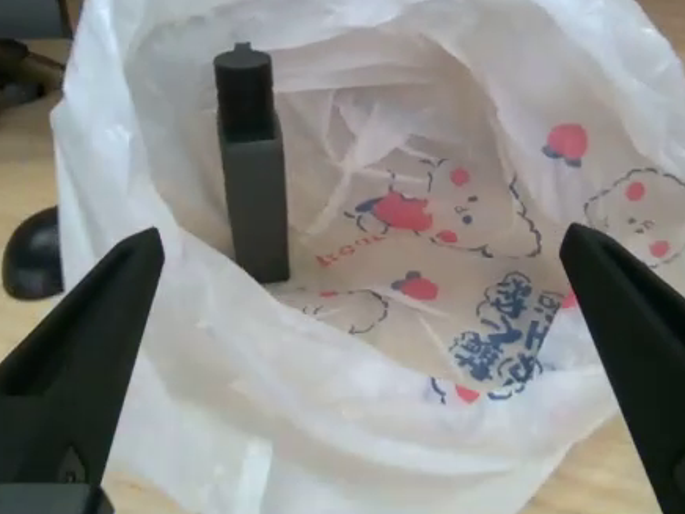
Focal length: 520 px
The camera sees the point at x=352, y=24 at a depth of 31.4 cm.
From the look of it, the point at x=492, y=113 is 34.4 cm from the camera.
In camera coordinates, the point at x=583, y=104 has a depth of 29.5 cm.
When the point at x=365, y=8 and the point at x=96, y=343 are compared by distance to the camera, the closer is the point at x=96, y=343.
The point at x=563, y=38 and the point at x=492, y=113 are 6.4 cm apart.
Straight-line distance, the point at x=365, y=8 to the point at x=583, y=104: 13.9 cm.
The range from the camera to the point at x=657, y=216 is 30.9 cm.
The distance from the camera to the point at x=563, y=38 is 29.2 cm.
